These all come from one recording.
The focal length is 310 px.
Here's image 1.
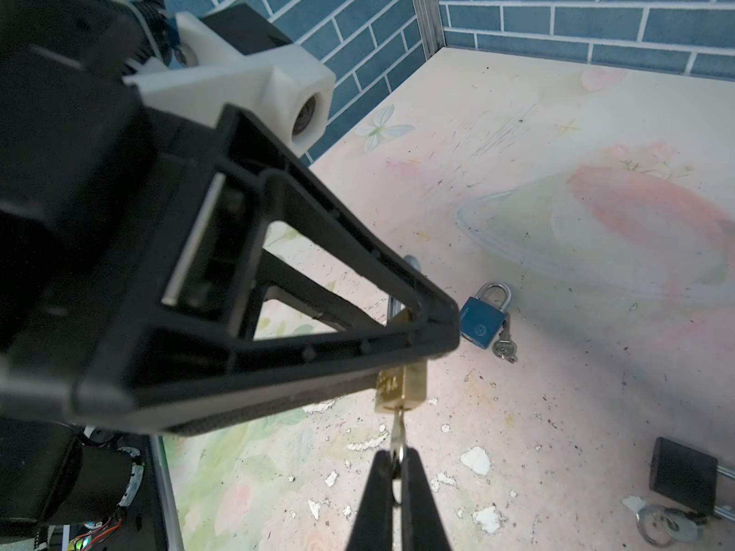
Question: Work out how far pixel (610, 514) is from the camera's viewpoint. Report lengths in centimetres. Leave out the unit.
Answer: 18.3

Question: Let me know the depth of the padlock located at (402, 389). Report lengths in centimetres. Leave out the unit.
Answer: 9.0

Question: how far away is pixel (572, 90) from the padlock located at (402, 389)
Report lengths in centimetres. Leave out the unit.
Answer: 48.6

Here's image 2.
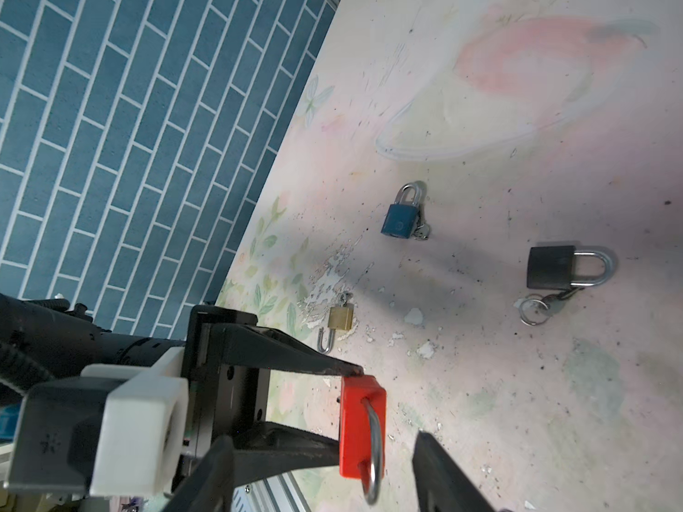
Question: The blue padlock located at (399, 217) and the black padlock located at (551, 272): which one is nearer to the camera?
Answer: black padlock

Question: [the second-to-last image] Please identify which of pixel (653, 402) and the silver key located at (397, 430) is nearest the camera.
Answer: silver key located at (397, 430)

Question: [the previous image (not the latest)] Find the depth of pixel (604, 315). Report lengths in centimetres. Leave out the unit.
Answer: 24.5

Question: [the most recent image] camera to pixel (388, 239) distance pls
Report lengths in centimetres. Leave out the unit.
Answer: 39.0

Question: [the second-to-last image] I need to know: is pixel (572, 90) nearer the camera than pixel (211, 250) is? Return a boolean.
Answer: False

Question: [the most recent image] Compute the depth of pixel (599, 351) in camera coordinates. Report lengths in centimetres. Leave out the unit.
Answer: 22.6

